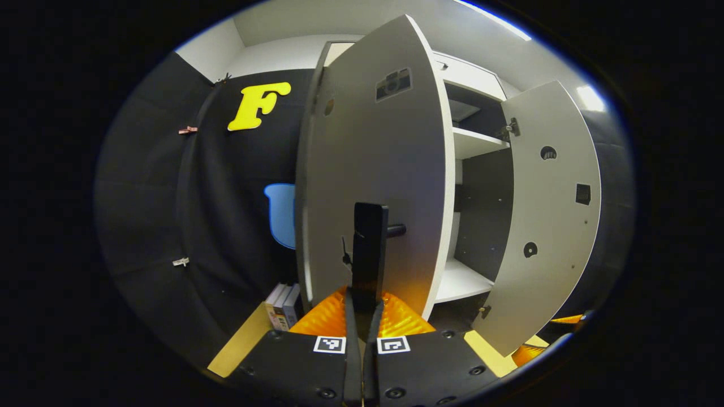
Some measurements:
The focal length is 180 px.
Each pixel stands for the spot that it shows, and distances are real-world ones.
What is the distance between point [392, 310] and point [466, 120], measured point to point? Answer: Close to 714 mm.
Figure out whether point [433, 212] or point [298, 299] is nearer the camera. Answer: It looks like point [433, 212] is nearer.
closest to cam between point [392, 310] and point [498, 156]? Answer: Looks like point [392, 310].
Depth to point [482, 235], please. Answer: Around 489 mm.
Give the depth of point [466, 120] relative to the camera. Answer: Its depth is about 520 mm.
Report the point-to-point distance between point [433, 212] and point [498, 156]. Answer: Somewhere around 477 mm.
